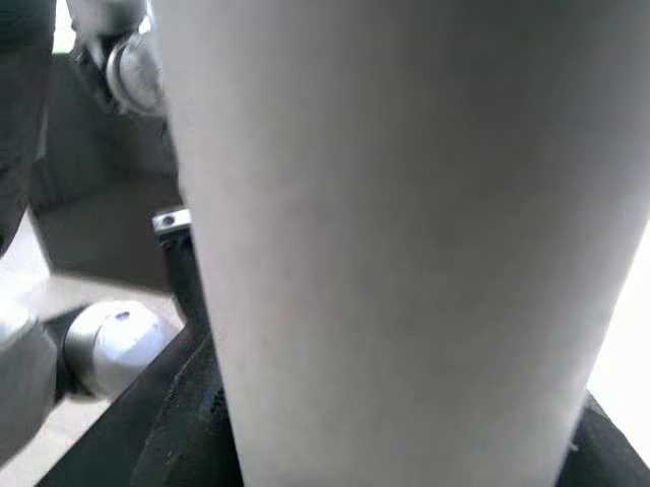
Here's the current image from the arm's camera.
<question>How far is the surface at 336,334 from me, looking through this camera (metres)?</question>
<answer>The surface at 336,334 sits about 0.050 metres away.</answer>
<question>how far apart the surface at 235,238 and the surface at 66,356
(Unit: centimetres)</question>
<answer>That's roughly 33.2 centimetres.</answer>
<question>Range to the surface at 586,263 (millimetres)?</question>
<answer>It's 46 millimetres away.</answer>
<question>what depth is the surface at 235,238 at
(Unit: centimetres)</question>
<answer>The depth is 5.1 centimetres.</answer>
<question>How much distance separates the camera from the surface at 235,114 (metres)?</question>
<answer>Estimated at 0.044 metres.</answer>
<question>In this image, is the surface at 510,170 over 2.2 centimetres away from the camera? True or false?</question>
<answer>true</answer>
